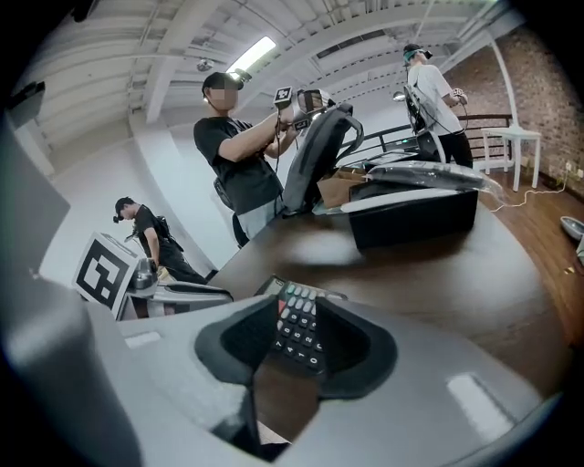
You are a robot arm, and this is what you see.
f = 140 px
Prompt: Based on this photo, what's the distance between the surface at [386, 205] and the surface at [210, 196], in millimeters? Roughly is fine.
Response: around 2617 mm

Prompt: In this picture, how far from the camera is the surface at [309, 301], in millimeters? Roughly is fine.
Response: around 193 mm

Prompt: By what amount is the surface at [257, 241] deeper than the surface at [386, 205], in millimeters? Roughly is fine.
Response: around 336 mm

Prompt: How much larger is the depth of the surface at [210, 196] than that of the surface at [420, 251], in millimeters? Roughly is fine.
Response: around 1970 mm

